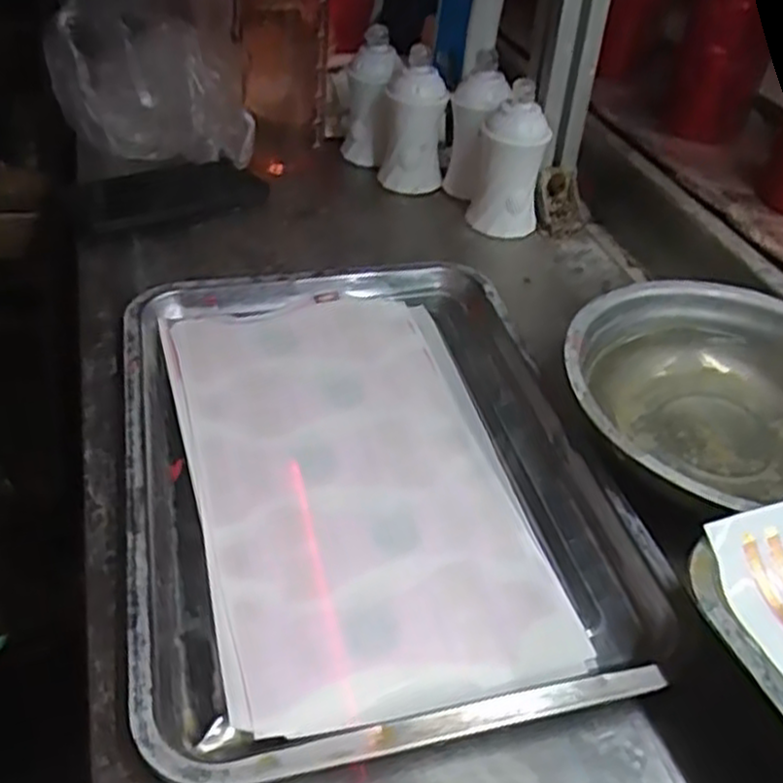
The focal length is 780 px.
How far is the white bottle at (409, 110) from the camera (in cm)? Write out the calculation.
Opposite edges: (420, 43), (407, 195)
True size ≈ 13.7 cm
Size in the image = √((420 - 407)² + (195 - 43)²) = 153 px
Distance = focal length × true size / size in the image = 780 × 13.7 / 153 = 69.8 cm
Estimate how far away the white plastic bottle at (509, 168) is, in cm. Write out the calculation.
Opposite edges: (526, 78), (498, 238)
True size ≈ 13.4 cm
Size in the image = √((526 - 498)² + (238 - 78)²) = 162 px
Distance = focal length × true size / size in the image = 780 × 13.4 / 162 = 64.5 cm
